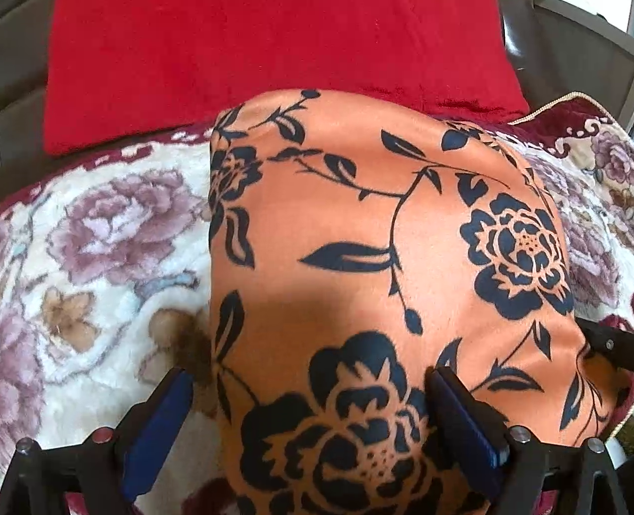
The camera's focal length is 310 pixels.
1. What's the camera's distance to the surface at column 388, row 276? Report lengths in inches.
4.4 in.
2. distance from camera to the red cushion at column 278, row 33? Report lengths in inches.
13.9 in.
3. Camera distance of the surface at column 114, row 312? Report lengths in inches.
6.2 in.
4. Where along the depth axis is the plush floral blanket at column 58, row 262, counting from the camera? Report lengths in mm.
170 mm.
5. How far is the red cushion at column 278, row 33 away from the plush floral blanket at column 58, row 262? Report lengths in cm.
40.0 cm.
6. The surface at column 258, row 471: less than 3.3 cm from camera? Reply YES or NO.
NO.
